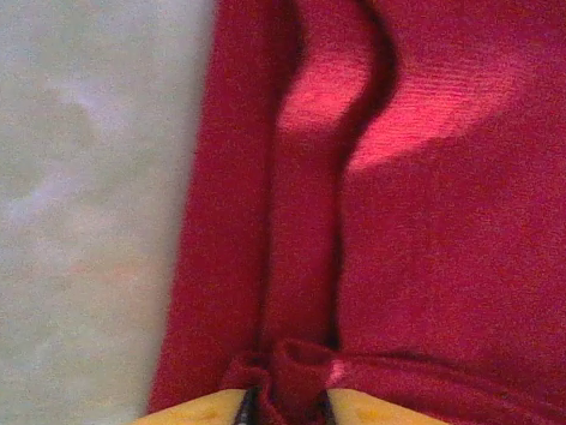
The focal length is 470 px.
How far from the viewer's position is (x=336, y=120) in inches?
3.28

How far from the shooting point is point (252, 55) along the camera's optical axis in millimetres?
78

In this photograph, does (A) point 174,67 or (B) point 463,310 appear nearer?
(A) point 174,67

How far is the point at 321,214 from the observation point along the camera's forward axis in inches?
3.44

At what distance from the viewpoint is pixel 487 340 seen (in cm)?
11.3

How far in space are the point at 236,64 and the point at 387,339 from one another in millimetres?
62

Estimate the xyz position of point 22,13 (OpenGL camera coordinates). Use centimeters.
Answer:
(-3.6, 2.7, -6.6)

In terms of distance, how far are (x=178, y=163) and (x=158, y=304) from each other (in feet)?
0.089

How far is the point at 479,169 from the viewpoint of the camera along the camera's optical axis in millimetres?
99

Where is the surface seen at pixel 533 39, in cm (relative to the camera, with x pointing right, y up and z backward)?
(4.8, 3.3, -9.2)

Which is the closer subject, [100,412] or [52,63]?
[52,63]

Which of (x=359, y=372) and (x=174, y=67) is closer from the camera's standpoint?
(x=174, y=67)

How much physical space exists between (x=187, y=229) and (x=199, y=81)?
2.5cm

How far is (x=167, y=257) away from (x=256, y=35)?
1.62 inches

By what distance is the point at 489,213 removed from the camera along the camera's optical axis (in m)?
0.103

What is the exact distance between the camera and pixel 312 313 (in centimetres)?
9.1

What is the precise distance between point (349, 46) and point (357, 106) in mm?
10

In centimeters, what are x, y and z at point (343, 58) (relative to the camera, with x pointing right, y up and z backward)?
(1.0, 2.6, -7.9)

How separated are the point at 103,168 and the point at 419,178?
5.8cm

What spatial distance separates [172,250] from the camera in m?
0.086

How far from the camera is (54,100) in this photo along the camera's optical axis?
0.071 meters
